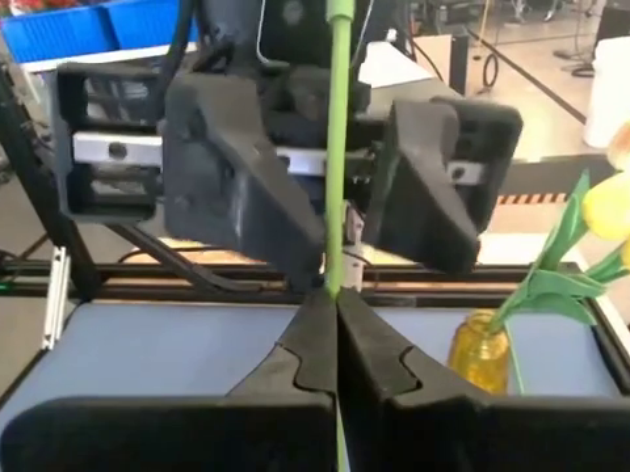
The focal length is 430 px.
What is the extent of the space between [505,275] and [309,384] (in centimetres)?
62.2

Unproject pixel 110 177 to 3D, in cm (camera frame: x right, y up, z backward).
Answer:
(-7.7, 2.2, -15.8)

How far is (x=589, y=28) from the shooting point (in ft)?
13.787

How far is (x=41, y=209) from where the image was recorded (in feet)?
1.927

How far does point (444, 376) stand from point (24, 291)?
835 millimetres

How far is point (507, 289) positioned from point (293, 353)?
0.595 m

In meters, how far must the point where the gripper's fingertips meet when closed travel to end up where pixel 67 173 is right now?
0.111

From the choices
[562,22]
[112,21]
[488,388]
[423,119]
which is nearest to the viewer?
[423,119]

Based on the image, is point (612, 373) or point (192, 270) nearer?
point (612, 373)

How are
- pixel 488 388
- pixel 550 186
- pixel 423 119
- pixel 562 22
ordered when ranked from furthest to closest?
pixel 562 22 → pixel 550 186 → pixel 488 388 → pixel 423 119

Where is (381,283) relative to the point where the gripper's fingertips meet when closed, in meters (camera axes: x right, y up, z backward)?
(0.091, -0.051, -0.525)

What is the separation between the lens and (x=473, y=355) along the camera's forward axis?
1.415ft

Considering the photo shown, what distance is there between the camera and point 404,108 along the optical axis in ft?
0.490

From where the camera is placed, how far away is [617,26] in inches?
144.94

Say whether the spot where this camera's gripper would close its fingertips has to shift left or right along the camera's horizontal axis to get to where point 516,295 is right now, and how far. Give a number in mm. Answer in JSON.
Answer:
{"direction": "right", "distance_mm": 161}

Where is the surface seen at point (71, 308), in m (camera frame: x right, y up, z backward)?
(-0.393, -0.117, -0.665)

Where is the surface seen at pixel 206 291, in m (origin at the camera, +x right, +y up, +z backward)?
(-0.165, -0.085, -0.641)

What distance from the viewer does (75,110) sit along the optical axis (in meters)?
0.146

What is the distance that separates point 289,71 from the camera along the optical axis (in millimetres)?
169

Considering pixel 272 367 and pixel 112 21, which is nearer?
pixel 272 367

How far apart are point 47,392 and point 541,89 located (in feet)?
13.552

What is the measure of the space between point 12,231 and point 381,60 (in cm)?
268.5

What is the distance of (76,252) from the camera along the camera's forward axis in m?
0.637

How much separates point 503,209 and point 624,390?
2034 millimetres

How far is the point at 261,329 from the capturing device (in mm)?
592

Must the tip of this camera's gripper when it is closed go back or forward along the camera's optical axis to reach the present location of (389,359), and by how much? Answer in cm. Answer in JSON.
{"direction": "back", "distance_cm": 4.0}

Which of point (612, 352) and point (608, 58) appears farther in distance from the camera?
point (608, 58)
